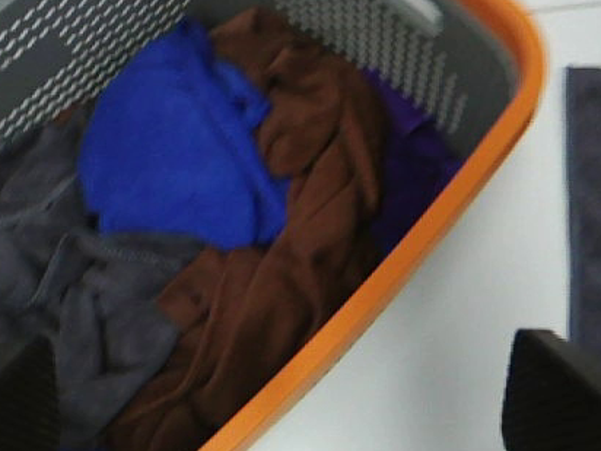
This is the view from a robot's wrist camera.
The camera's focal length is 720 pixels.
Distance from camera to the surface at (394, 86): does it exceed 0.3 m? Yes
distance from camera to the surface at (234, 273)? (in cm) 43.5 cm
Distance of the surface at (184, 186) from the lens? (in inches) 17.9 in
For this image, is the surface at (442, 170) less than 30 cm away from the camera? No
